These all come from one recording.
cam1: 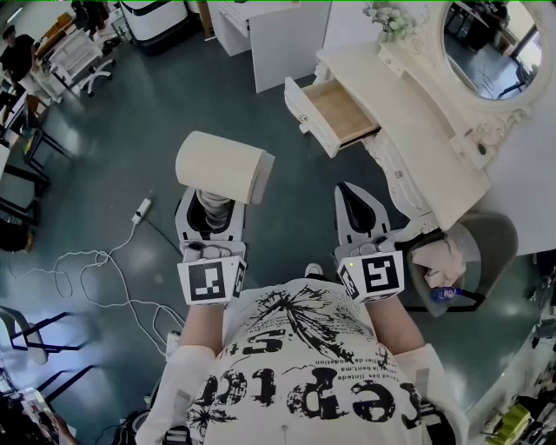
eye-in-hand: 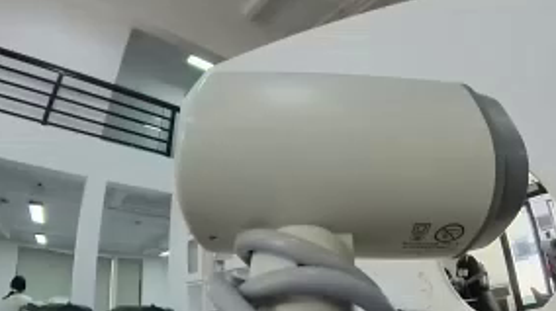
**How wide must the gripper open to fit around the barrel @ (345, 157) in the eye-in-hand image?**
The width of the barrel @ (345, 157) in the eye-in-hand image is 5.2 centimeters.

